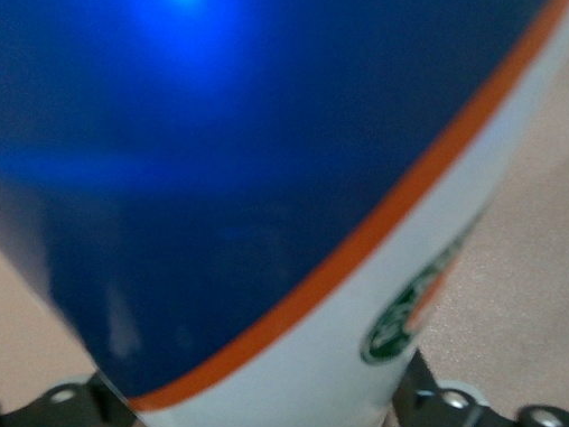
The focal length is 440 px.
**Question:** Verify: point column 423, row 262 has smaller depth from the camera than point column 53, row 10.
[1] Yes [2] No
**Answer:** [2]

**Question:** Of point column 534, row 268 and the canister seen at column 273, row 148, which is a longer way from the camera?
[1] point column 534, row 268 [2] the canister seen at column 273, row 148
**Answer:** [1]

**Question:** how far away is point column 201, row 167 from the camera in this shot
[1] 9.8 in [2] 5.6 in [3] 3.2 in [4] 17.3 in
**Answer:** [3]

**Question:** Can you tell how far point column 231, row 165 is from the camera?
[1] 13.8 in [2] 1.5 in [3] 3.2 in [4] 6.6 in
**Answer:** [3]

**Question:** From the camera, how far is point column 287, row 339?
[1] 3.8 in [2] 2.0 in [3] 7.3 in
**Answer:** [1]

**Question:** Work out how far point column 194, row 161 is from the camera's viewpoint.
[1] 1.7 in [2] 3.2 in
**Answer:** [2]

